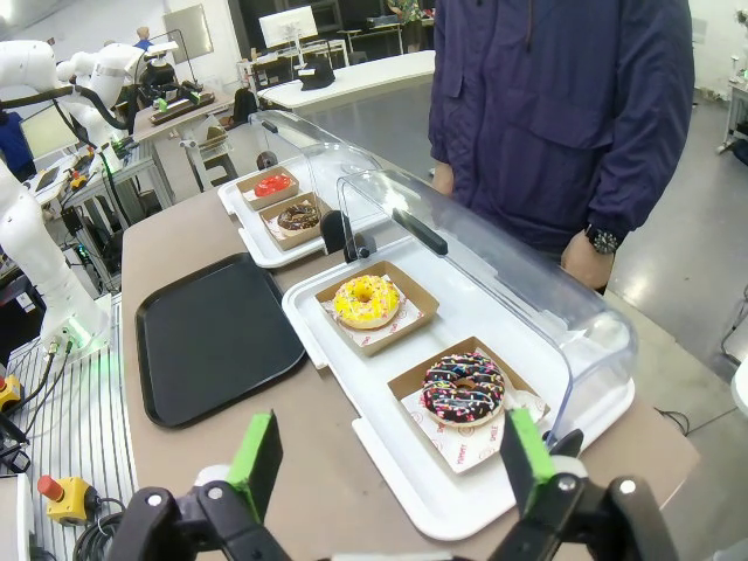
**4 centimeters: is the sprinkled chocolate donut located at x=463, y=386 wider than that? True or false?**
True

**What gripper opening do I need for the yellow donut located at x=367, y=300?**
9.2 centimeters

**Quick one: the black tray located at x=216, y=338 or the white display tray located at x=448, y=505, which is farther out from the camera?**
The black tray

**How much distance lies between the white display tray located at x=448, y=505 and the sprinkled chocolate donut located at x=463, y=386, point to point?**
13.1 centimeters

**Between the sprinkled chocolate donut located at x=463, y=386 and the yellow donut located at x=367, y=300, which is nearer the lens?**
The sprinkled chocolate donut

